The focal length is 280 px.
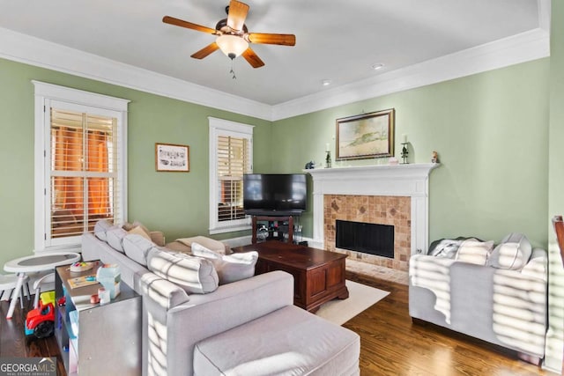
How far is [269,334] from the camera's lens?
64.7 inches

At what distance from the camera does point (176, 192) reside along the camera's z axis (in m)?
4.60

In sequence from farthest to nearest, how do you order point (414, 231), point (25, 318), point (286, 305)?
1. point (414, 231)
2. point (25, 318)
3. point (286, 305)

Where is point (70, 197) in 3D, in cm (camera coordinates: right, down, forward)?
(-272, 12, 359)

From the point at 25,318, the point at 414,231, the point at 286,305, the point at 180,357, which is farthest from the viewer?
the point at 414,231

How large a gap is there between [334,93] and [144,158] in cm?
335

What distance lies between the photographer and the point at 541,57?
3133 millimetres

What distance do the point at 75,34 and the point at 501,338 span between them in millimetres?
5084

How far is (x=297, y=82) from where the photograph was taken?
4.61 m

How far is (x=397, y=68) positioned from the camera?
13.3 ft

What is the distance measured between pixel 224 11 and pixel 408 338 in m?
3.50

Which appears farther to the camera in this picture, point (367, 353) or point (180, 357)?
point (367, 353)

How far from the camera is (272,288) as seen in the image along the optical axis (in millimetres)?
1938

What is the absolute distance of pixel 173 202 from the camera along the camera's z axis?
4551 millimetres

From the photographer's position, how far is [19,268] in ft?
8.78

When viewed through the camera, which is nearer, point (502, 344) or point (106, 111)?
point (502, 344)

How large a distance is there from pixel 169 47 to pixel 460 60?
3.69 m

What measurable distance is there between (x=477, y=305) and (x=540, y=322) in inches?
14.9

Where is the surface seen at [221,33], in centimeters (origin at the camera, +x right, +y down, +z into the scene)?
(-56, -144, 259)

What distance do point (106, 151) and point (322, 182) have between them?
3468 mm

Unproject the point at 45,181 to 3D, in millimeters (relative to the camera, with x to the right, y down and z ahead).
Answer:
(-2868, -75, 3387)

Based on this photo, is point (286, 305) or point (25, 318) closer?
point (286, 305)

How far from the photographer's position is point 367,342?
7.91 ft
